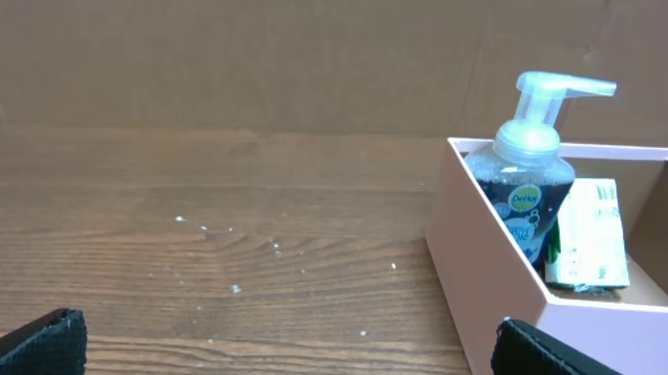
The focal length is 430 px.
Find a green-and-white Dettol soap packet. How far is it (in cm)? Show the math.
Position in the image: (586, 254)
Edges: (587, 178), (587, 285)
Span in the image = 285 - 178 = 107 px
Actual span: about 8.5 cm
Depth = focal length * actual span / span in the image = 430 * 8.5 / 107 = 34.2 cm
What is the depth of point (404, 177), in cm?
50.8
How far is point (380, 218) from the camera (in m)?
0.43
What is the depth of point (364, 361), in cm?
28.7
